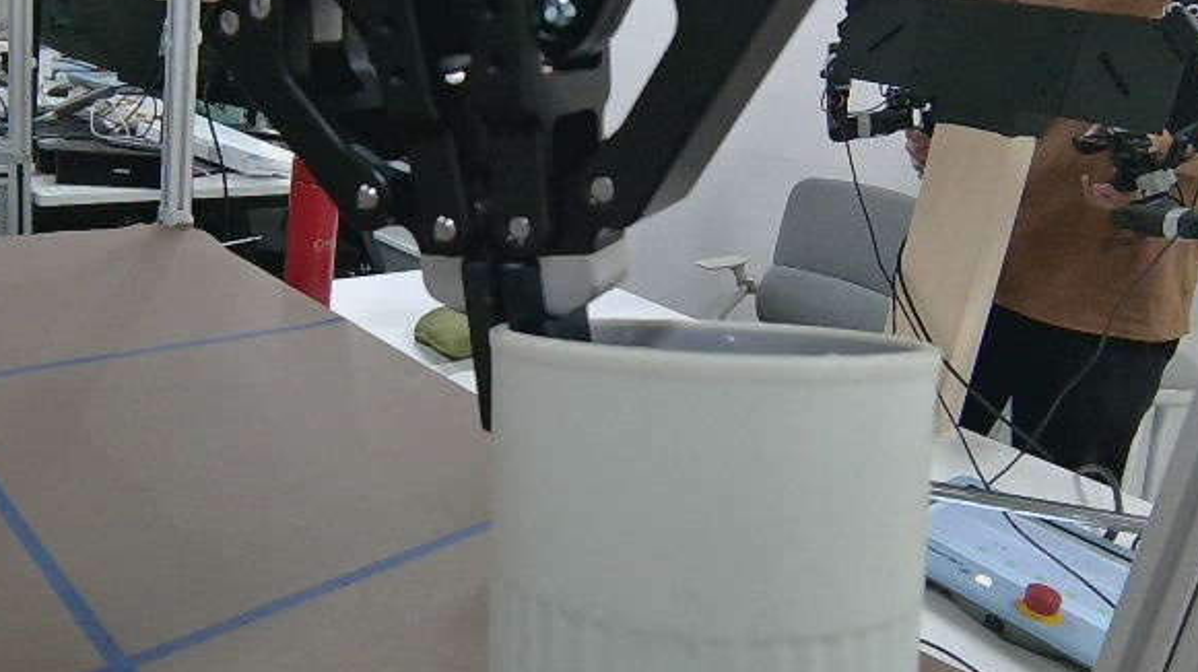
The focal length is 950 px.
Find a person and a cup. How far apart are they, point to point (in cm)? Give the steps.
Person: at (1069, 275), depth ≈ 144.6 cm
Cup: at (702, 549), depth ≈ 16.4 cm
Offset across the image ≈ 73.4 cm
Depth offset = 144.6 - 16.4 = 128.2 cm
Straight-line distance = sqrt(offset across the image^2 + depth offset^2) = sqrt(73.4^2 + 128.2^2) = 147.7 cm
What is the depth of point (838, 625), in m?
0.169
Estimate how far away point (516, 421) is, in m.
0.182
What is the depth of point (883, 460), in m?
0.170
